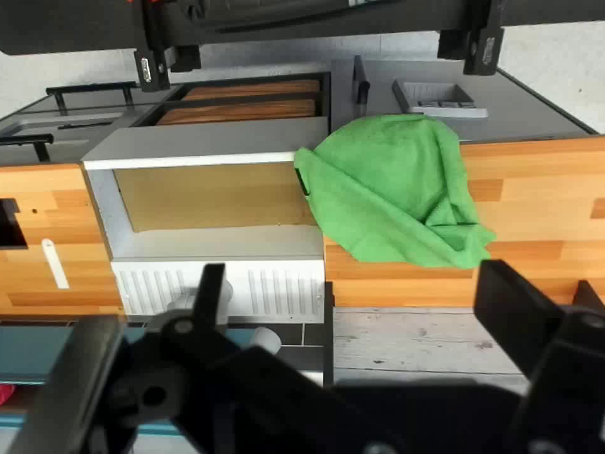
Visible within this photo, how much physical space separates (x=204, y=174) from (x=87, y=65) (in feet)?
2.036

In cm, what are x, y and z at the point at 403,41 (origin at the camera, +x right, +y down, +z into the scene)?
(22.8, -42.4, 107.4)

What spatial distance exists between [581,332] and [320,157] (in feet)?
1.612

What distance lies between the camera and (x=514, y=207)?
2.056 feet

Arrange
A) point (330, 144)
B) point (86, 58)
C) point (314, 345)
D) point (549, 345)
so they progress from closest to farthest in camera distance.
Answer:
point (549, 345) → point (330, 144) → point (314, 345) → point (86, 58)

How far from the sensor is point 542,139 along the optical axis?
23.22 inches

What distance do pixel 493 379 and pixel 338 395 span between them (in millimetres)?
564

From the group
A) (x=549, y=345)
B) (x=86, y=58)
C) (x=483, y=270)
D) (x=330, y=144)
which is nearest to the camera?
(x=549, y=345)

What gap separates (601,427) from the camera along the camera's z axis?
76mm

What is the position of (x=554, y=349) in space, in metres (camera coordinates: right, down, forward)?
(0.053, 0.026, 0.100)

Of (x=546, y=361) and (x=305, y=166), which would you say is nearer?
(x=546, y=361)

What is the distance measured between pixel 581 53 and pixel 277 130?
2.682 ft

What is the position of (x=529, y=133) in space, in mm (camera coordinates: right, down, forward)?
(293, -120, 617)

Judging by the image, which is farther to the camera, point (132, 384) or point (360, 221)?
point (360, 221)

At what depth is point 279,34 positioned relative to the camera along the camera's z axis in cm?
39.1

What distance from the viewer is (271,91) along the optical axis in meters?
0.919

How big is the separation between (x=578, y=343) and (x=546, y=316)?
23 mm

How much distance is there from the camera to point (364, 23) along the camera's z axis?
0.384m

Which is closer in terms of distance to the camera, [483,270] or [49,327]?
[483,270]

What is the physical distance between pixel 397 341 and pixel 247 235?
0.905 feet

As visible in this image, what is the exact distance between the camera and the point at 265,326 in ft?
2.307

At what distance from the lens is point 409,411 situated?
0.290 feet

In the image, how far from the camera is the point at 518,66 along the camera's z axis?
110.3 centimetres
